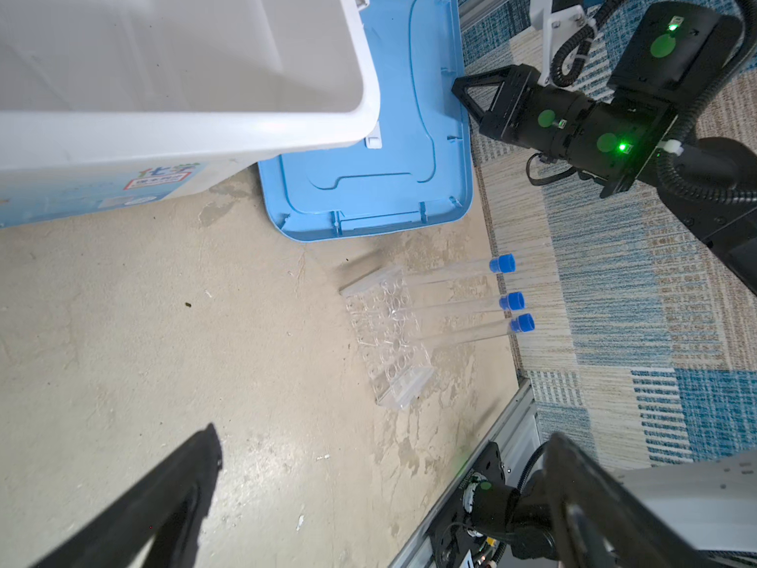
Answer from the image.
Input: With sorted(objs, key=lambda o: o.x), would the translucent white plastic box at (250,48) appear after or before a detection at the image's centre column?
Output: Before.
Input: Would a gripper starting at the left edge of the image have more or less risk of hitting the translucent white plastic box at (250,48) than one at the right edge?
Output: More.
